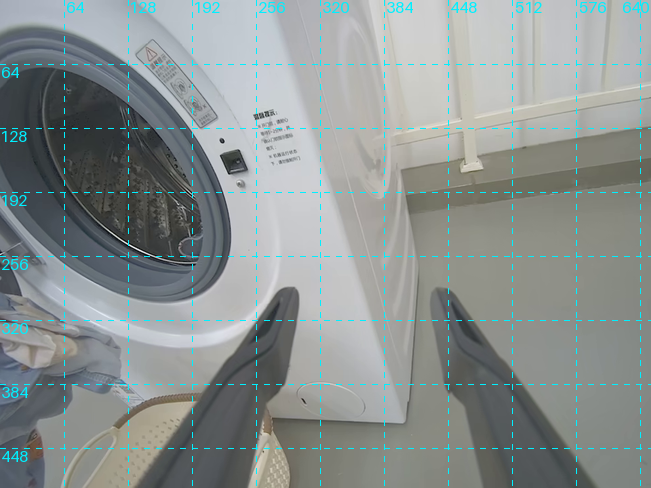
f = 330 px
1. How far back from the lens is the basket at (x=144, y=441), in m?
0.552m
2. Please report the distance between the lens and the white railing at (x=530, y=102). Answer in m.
0.891m
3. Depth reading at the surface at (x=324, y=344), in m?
0.437m
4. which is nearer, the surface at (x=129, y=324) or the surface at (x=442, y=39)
the surface at (x=129, y=324)
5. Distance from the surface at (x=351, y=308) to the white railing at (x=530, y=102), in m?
0.894m
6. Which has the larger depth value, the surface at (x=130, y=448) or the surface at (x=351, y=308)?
the surface at (x=130, y=448)
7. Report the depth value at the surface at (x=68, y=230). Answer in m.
0.512m
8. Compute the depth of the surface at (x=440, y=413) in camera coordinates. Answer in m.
0.513m
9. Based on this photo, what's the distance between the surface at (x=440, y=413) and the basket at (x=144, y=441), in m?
0.481m
